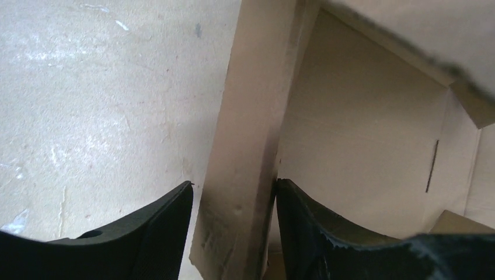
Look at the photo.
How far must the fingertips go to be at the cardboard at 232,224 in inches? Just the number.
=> 1.2
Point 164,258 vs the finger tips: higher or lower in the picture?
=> lower
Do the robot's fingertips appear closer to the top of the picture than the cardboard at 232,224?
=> yes
